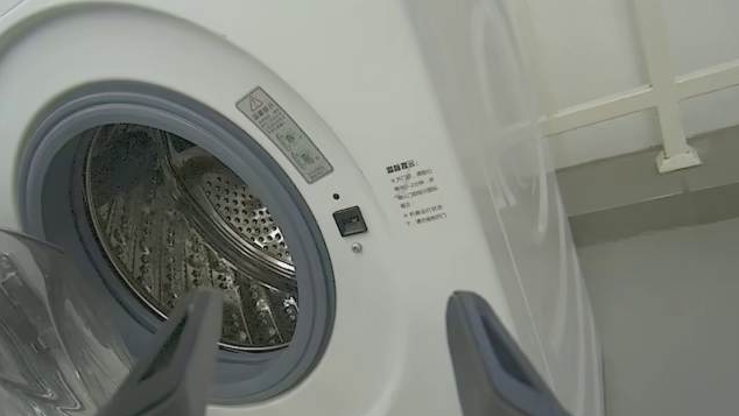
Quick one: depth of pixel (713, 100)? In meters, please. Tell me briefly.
I'd estimate 1.181 metres.

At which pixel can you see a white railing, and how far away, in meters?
(737, 75), 1.085 metres

